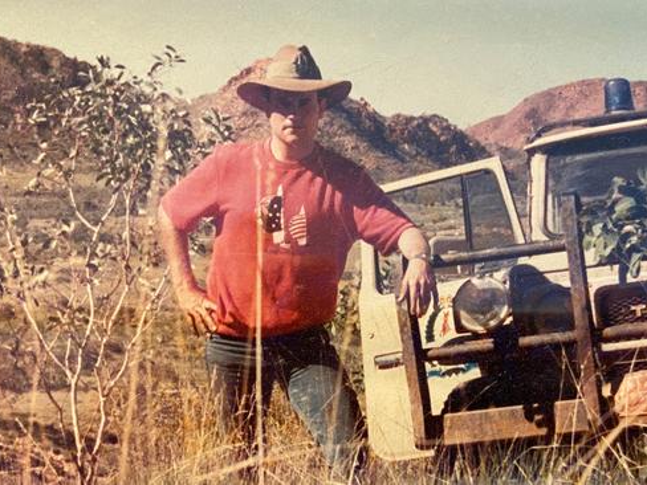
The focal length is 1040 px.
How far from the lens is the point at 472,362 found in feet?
11.2

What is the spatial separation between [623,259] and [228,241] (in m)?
1.40

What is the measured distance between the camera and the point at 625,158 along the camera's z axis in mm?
4108

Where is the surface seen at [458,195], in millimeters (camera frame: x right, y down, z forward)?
(599, -210, 4607)

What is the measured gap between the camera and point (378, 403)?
3.63m

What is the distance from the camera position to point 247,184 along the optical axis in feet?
12.5

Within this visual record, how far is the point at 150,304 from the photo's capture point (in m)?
4.32

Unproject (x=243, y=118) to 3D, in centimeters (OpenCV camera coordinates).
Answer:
(-39, -60, 504)

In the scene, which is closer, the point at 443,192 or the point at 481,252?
the point at 481,252

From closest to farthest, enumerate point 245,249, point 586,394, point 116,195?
1. point 586,394
2. point 245,249
3. point 116,195

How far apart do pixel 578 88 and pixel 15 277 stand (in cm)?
352

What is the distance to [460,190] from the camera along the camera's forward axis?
429cm

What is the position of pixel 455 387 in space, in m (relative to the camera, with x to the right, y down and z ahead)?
(0.46, 0.51, 3.62)

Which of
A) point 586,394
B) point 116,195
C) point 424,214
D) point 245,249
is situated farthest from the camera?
point 424,214

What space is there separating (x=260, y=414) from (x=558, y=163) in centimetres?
183

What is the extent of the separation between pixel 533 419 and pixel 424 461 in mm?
536

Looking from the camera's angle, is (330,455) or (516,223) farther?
(516,223)

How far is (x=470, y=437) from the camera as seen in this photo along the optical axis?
3.25 meters

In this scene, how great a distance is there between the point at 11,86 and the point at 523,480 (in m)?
4.61

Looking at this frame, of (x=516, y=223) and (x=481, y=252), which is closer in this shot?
(x=481, y=252)

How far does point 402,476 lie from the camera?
10.7ft

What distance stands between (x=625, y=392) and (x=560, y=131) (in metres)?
1.52

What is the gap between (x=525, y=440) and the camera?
3.37 m
